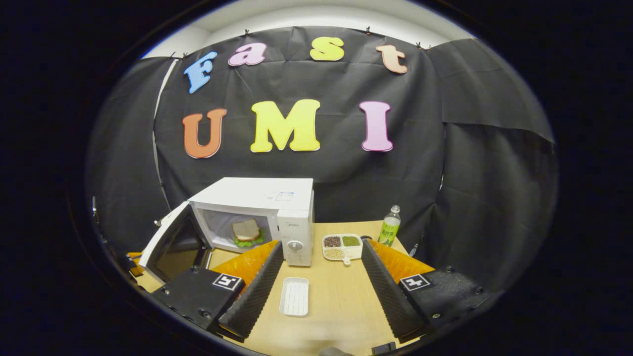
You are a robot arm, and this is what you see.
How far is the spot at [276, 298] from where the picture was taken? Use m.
0.325 m.
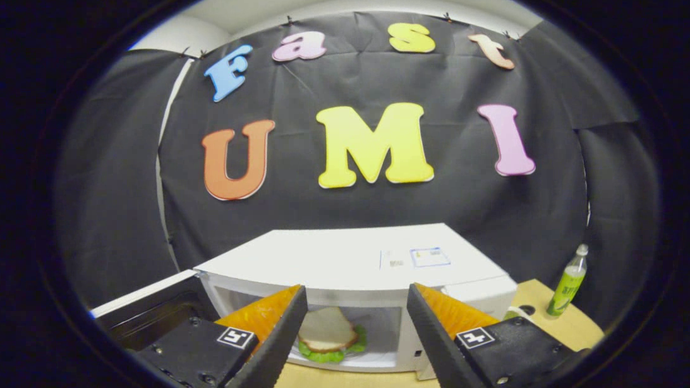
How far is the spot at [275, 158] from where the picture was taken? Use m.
0.629 m.
